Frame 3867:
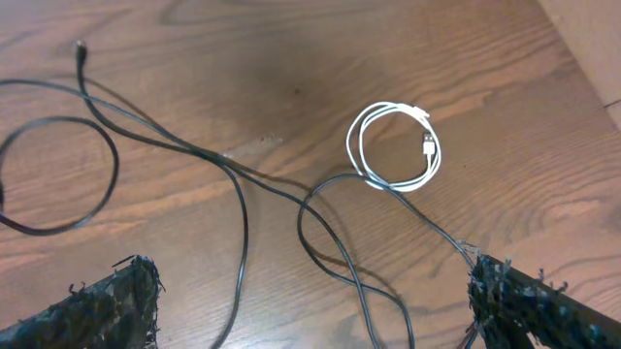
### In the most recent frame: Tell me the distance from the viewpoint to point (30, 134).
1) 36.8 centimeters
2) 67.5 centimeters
1)

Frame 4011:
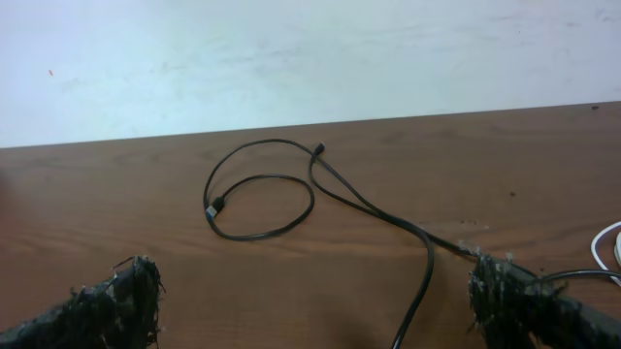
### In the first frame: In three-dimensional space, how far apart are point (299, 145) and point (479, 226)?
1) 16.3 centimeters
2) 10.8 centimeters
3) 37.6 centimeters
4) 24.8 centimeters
4)

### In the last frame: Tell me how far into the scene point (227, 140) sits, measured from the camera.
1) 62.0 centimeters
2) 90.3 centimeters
1)

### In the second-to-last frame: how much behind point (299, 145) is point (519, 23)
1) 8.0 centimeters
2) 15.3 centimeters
1)

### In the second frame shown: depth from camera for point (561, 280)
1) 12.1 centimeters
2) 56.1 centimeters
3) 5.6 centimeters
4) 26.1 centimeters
4)

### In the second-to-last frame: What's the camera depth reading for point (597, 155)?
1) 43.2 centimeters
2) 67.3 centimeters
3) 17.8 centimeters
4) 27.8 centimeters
1)

